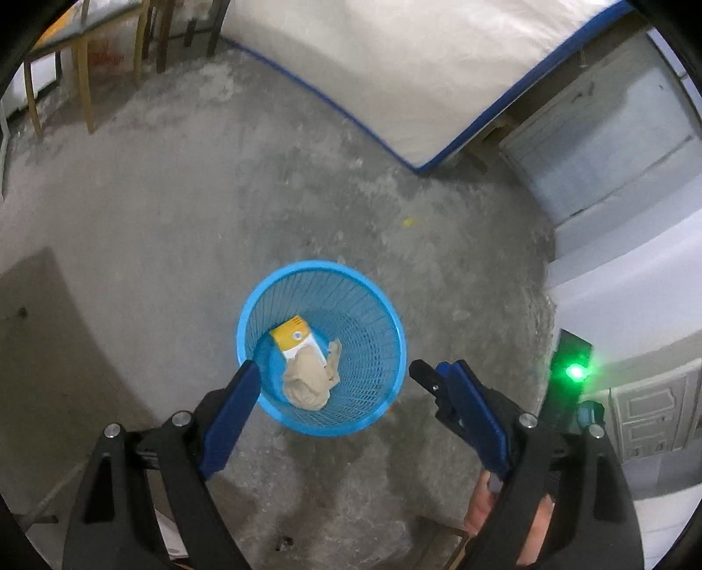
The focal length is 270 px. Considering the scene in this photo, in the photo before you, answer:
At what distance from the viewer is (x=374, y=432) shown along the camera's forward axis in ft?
1.802

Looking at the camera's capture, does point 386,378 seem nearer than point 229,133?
Yes

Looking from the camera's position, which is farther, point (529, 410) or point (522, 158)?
point (522, 158)

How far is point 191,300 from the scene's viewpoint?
18.71 inches

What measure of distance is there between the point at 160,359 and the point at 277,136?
70.6cm

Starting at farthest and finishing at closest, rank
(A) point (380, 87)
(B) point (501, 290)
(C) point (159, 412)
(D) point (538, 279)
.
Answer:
(D) point (538, 279), (B) point (501, 290), (A) point (380, 87), (C) point (159, 412)

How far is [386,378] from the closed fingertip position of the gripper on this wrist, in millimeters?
286

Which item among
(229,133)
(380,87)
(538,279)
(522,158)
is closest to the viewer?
(229,133)

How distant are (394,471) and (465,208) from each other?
100.1 centimetres

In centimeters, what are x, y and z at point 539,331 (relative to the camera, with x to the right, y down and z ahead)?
(87.1, 16.8, 102.6)

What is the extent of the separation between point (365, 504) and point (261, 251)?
62.7 centimetres

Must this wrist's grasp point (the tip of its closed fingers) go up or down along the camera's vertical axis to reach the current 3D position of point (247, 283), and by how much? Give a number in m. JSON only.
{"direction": "up", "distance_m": 0.059}

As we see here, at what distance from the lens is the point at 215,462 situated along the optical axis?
62mm

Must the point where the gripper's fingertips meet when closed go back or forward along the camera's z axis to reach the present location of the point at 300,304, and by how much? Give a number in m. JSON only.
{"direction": "forward", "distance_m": 0.354}

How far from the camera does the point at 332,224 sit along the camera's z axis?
2.262ft

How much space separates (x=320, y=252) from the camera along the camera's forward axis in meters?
0.643

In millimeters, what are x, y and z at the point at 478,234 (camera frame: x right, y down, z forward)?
(528, -253, 1009)

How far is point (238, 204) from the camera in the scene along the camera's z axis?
0.589 meters

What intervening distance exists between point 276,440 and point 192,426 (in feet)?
1.545

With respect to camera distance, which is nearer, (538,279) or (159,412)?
(159,412)

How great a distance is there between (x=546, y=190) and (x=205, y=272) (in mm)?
2291

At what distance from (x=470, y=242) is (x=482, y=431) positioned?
100.8cm

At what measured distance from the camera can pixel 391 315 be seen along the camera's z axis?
15.50 inches

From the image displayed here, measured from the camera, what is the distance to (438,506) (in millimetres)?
541

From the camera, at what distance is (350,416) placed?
0.371 metres

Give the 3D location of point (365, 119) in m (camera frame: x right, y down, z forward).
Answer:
(0.056, -0.683, 0.886)

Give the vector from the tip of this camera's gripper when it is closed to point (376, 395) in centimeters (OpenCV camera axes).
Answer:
(3.9, 11.9, 26.6)
